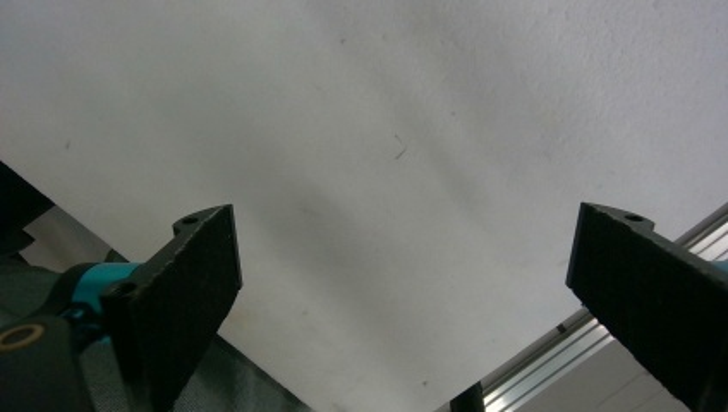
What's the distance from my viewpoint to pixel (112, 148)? About 11.5cm.
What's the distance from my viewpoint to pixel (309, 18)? About 11.1cm.
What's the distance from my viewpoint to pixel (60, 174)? About 11.6cm.
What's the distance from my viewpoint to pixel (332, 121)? About 12.0cm.
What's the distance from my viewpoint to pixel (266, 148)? About 12.0cm.
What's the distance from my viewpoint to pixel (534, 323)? About 14.9cm.
